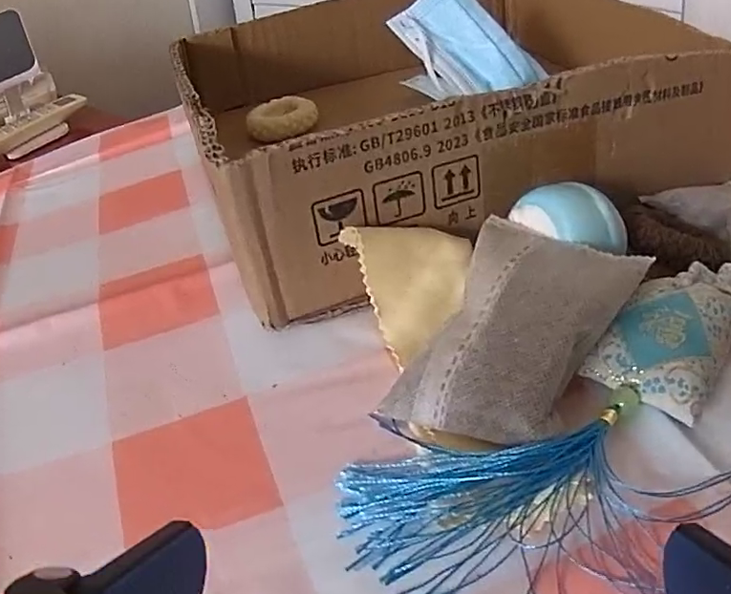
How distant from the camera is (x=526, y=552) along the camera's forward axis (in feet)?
0.62

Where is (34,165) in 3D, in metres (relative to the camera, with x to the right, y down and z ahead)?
(-0.252, -0.103, 0.496)

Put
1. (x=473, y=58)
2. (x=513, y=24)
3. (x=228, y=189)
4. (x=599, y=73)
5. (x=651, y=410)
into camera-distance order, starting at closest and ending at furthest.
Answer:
1. (x=651, y=410)
2. (x=228, y=189)
3. (x=599, y=73)
4. (x=473, y=58)
5. (x=513, y=24)

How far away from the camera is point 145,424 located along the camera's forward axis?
25.8 centimetres

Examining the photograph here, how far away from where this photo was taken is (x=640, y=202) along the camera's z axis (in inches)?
12.27

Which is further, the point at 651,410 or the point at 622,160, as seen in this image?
the point at 622,160

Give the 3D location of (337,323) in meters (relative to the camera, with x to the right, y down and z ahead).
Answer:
(-0.011, 0.011, 0.290)

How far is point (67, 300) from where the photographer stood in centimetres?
33.2

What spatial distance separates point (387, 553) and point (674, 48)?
304 millimetres

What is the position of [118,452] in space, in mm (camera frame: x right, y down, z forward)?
(-92, 56, 248)

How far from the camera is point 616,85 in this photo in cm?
27.6

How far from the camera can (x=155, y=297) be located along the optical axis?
32.2 cm

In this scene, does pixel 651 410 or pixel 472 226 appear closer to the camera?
pixel 651 410

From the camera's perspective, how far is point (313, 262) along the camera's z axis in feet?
0.90

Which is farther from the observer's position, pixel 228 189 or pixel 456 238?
pixel 456 238

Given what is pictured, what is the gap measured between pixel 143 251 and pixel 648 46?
0.986ft

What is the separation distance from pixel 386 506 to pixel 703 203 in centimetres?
19.5

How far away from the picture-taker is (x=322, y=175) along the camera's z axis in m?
0.25

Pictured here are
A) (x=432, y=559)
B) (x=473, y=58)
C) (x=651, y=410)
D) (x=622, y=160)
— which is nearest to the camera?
(x=432, y=559)

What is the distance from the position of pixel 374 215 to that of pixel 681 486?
149mm

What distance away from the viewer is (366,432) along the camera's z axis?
0.789 feet

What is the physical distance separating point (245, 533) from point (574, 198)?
168 mm

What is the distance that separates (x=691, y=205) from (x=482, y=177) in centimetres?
9.8
